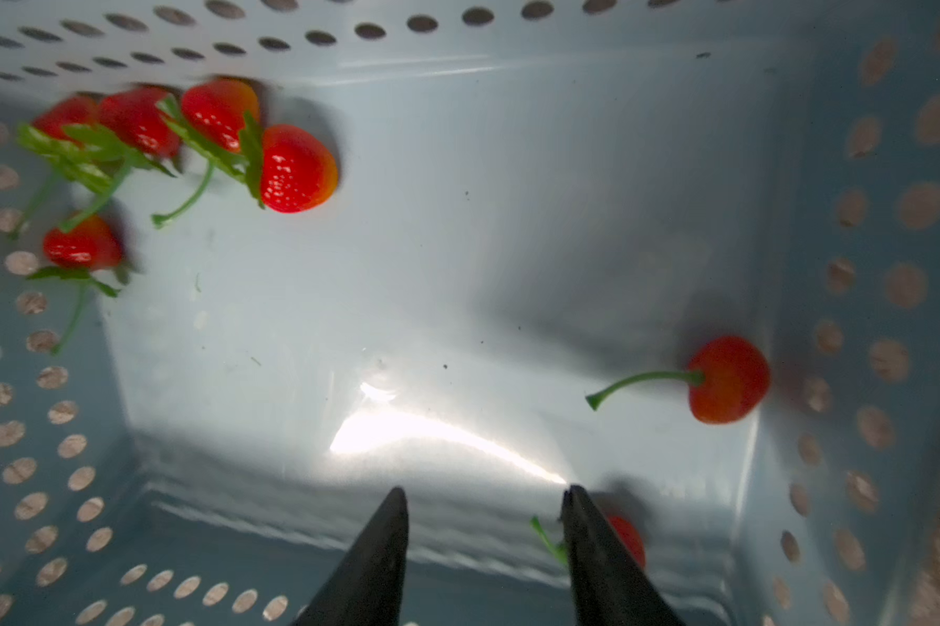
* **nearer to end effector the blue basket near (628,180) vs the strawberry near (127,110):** The blue basket
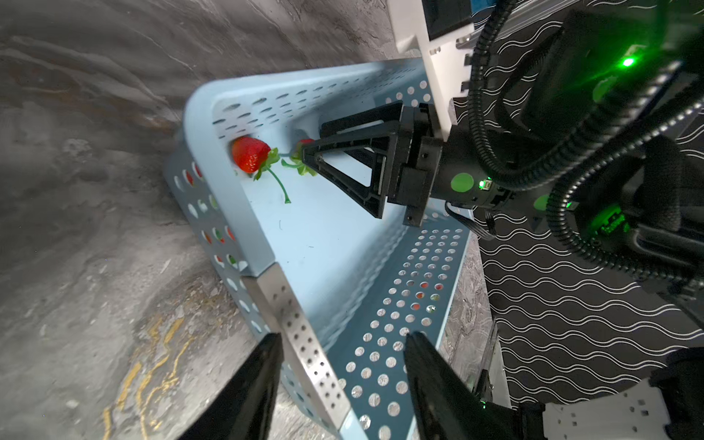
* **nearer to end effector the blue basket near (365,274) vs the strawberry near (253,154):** The strawberry
